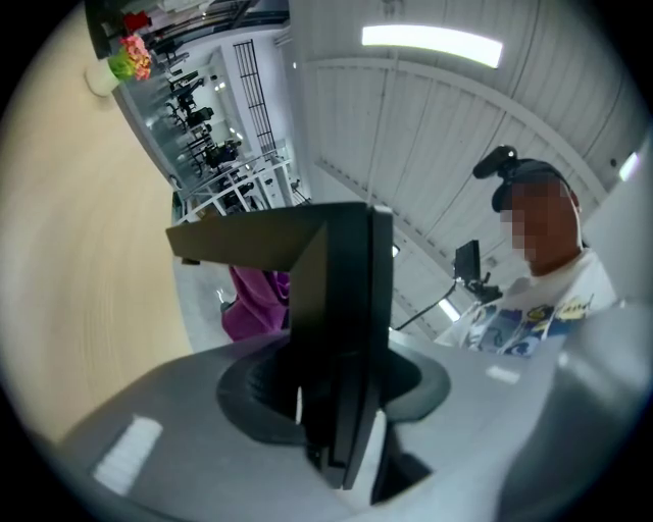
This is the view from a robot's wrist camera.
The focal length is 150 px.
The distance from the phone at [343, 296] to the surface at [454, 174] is 193.5 centimeters.
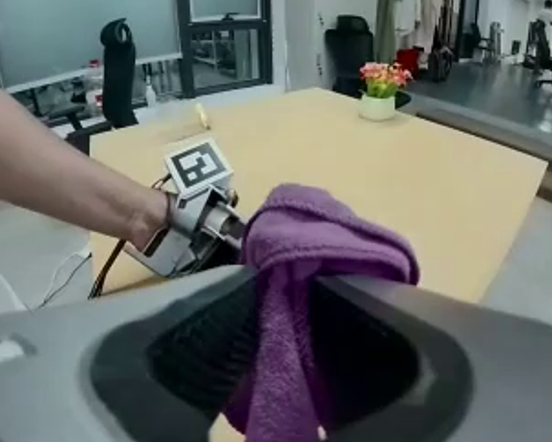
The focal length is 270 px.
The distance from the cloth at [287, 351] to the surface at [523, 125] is 318.7 centimeters.
